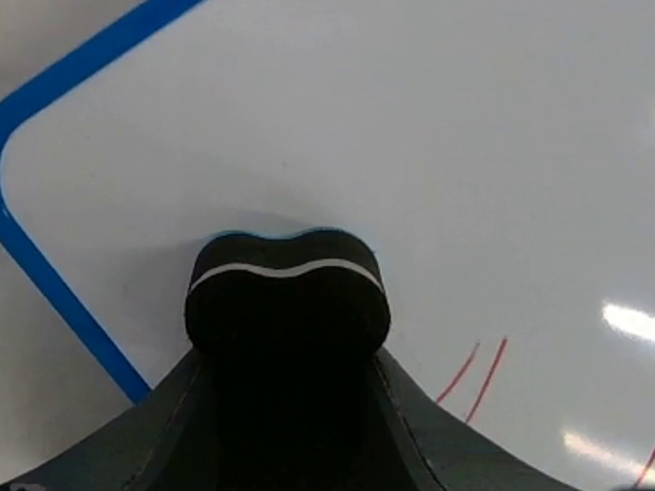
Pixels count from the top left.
Compare the depth of the board at pixel (527, 108) and the point at (102, 420). Which is farther? point at (102, 420)
the depth at the black bone-shaped eraser at pixel (288, 357)? Use cm. Roughly is fine. Number only. 13
the point at (184, 347) further than 11 centimeters from cam Yep.
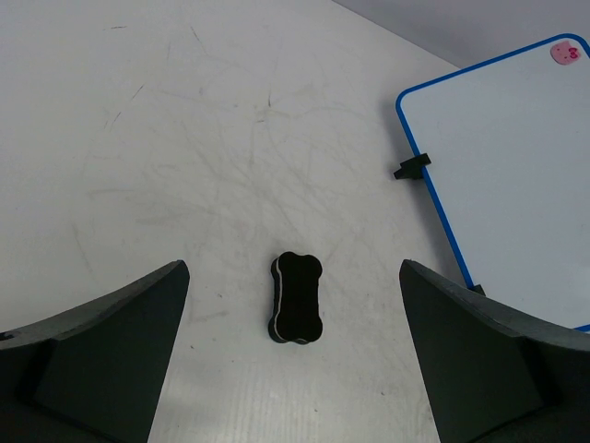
Compare the depth of the small pink sticker at pixel (565, 52) and the small black bone-shaped eraser at pixel (297, 297). Which is farther? small pink sticker
the depth at the point at (60, 68)? Use cm. Roughly is fine. Number only. 30
the point at (242, 113) further than 29 centimeters from cam Yep.
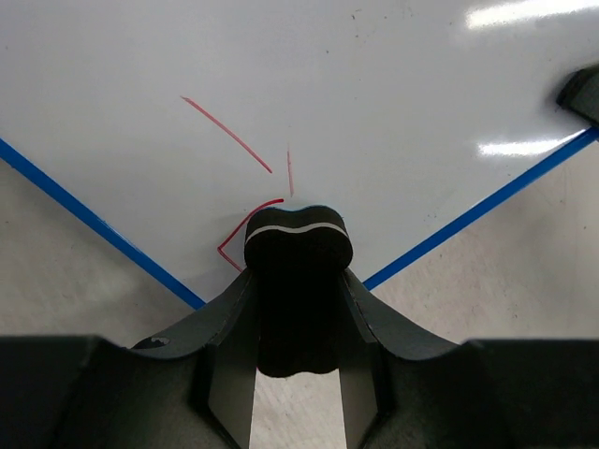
Compare the depth of the point at (3, 248) and the black bone-shaped eraser at pixel (298, 245). Which is farther? point at (3, 248)
the depth at the point at (363, 382)? Use cm. Roughly is fine. Number only. 8
the point at (314, 57) further than 7.7 centimeters from cam Yep.
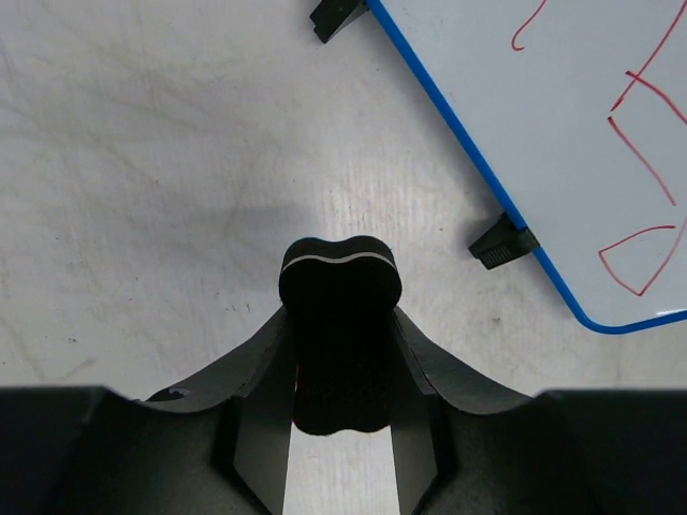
Compare the depth of the point at (337, 483) and the black bone-shaped eraser at pixel (340, 334). Which is farther? point at (337, 483)
the depth at the point at (643, 57)? Use cm. Roughly is fine. Number only. 17
the point at (244, 277) further than 34 centimeters from cam Nope.
